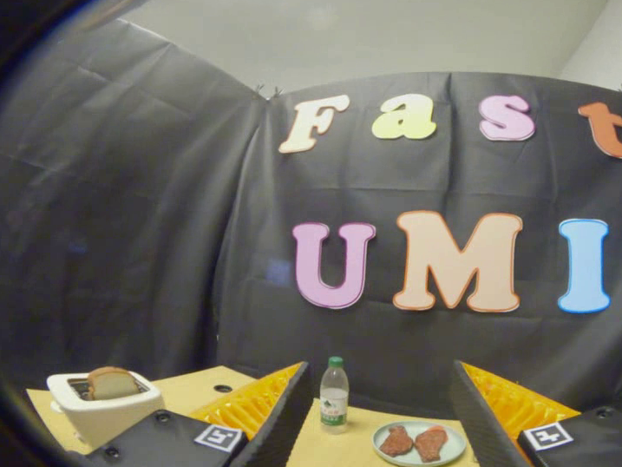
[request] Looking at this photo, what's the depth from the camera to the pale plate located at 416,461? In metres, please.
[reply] About 0.348 m.
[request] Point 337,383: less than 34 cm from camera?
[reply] No.
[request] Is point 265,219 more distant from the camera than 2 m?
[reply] No.
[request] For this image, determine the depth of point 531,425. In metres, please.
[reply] About 0.051 m.
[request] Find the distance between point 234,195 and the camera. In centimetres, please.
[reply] About 110.8 cm.
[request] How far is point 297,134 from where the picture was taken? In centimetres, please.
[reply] About 106.8 cm.
